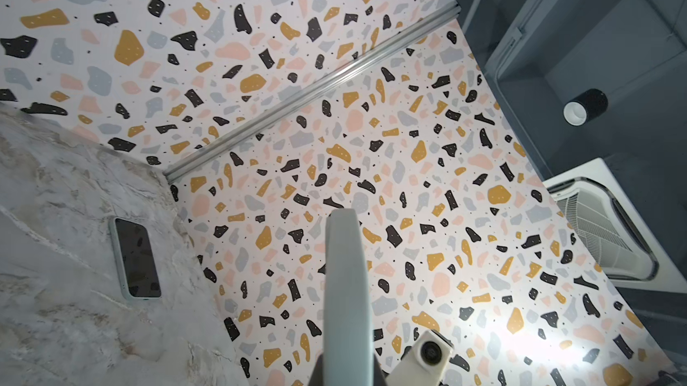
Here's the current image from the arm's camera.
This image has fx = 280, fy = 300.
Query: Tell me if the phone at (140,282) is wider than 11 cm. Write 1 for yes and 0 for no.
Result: 0
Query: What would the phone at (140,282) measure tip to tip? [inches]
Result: approximately 5.8 in
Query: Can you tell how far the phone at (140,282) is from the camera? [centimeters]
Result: approximately 48.3 cm
